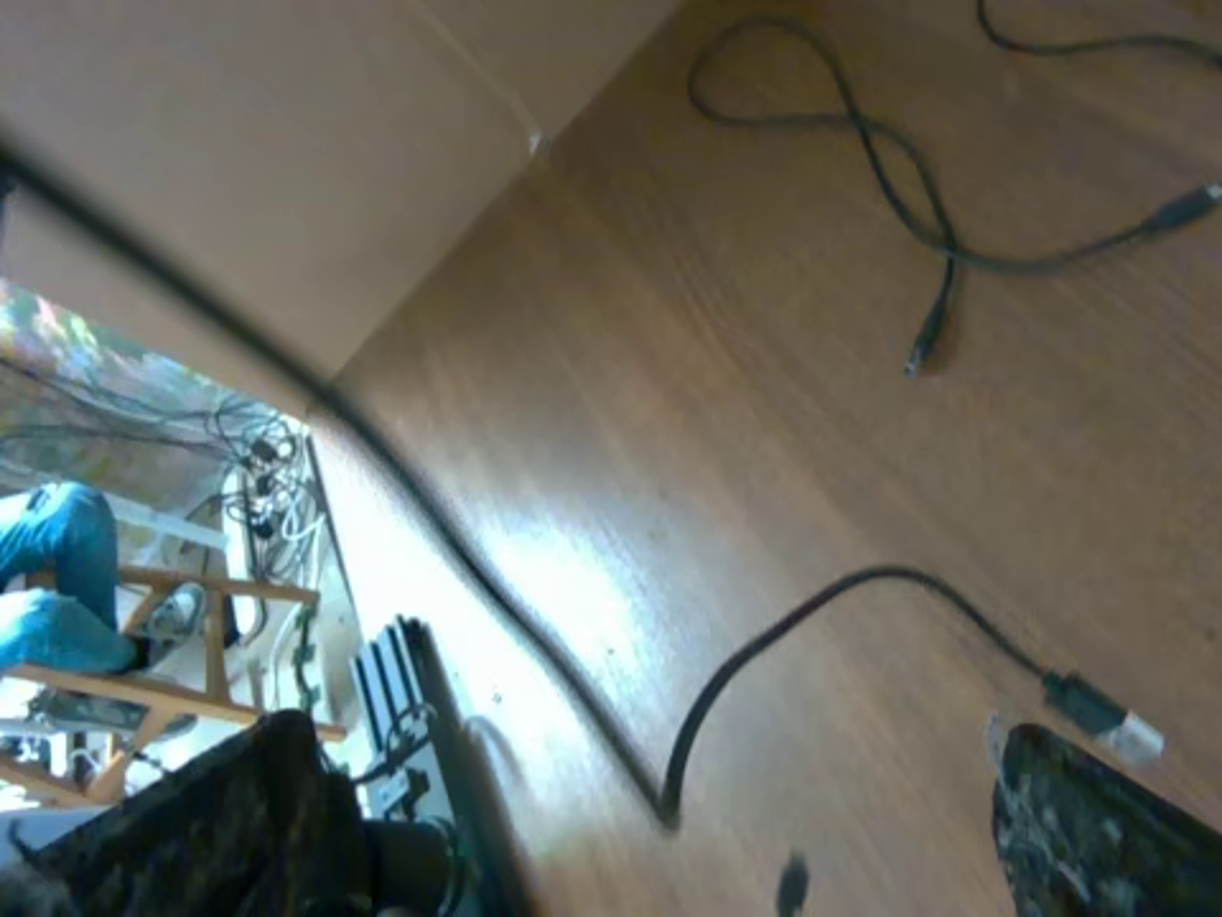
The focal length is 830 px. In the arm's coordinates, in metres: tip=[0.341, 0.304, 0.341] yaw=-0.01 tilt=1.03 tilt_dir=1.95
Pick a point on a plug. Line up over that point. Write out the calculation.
Plug: at (1075, 699)
Going straight down, the gripper lands at: (1101, 860)
Error right in the picture ≈ 0.003 m
Error up in the picture ≈ 0.068 m
Picture right, in the arm's axes = (cos(yaw), sin(yaw)) = (cos(-0.01), sin(-0.01)) = (1.000, -0.010)
Picture up, in the arm's axes = (-sin(yaw), cos(yaw)) = (0.010, 1.000)
Move = error right * picture right + error up * picture up = 0.003 * (1.000, -0.010) + 0.068 * (0.010, 1.000) = (0.004, 0.068) m
New position = tip + move = (0.341, 0.304) + (0.004, 0.068) = (0.345, 0.372) m
Distance to move = sqrt(0.004^2 + 0.068^2) = 0.068 m
Lined up before the move (within 0.02 m)? 0.068 >= 0.02, so no
